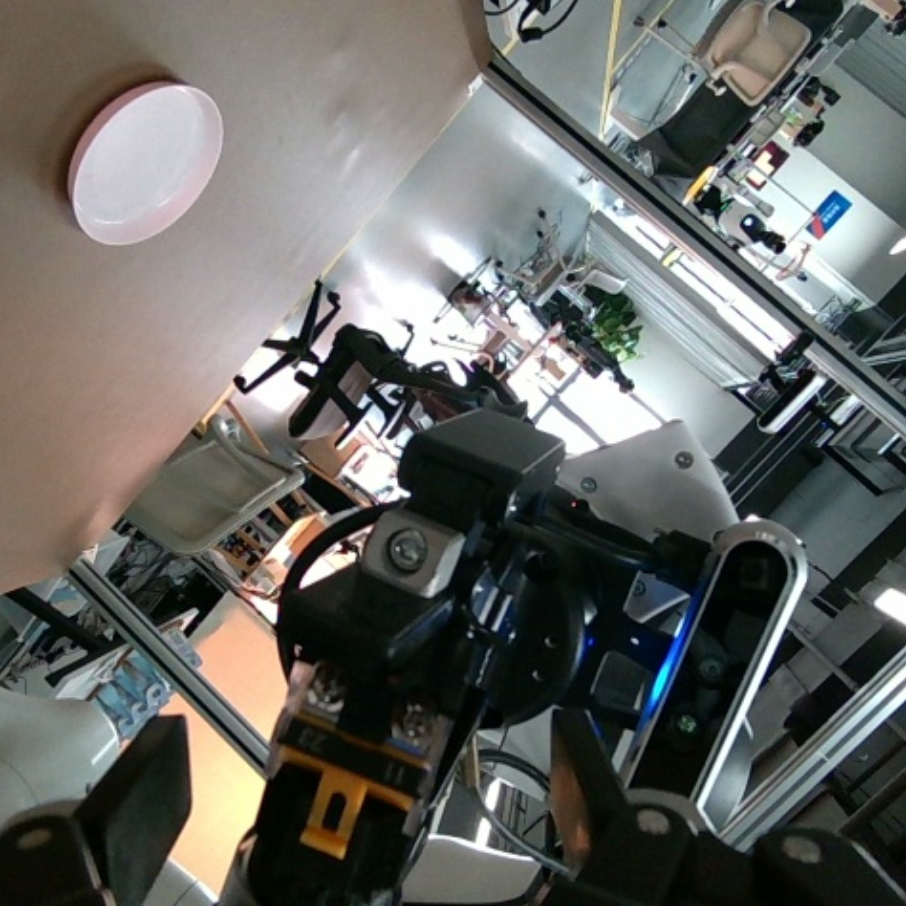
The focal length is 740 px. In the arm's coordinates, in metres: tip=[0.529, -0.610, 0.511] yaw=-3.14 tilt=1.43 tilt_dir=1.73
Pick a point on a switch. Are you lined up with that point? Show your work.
Switch: pixel (356, 752)
Spot straight below the gripper: left of the image
Offset right in the image: about -0.026 m, after correcting for the viewing angle (in raw pixels, the point is right of the landing spot)
Offset up in the image: about -0.083 m
Image right, in the arm's axes = (cos(yaw), sin(yaw)) = (cos(-3.14), sin(-3.14)) = (-1.000, -0.002)
Image up, in the arm's axes = (-sin(yaw), cos(yaw)) = (0.002, -1.000)
Move = offset right * image right + offset up * image up = -0.026 * (-1.000, -0.002) + (-0.083) * (0.002, -1.000) = (0.026, 0.083) m
Goal = tip + move = (0.529, -0.610) + (0.026, 0.083) = (0.555, -0.527) m
Distance to move = sqrt(0.026^2 + 0.083^2) = 0.087 m
Lined up (within 0.02 m)? 0.087 >= 0.02, so no
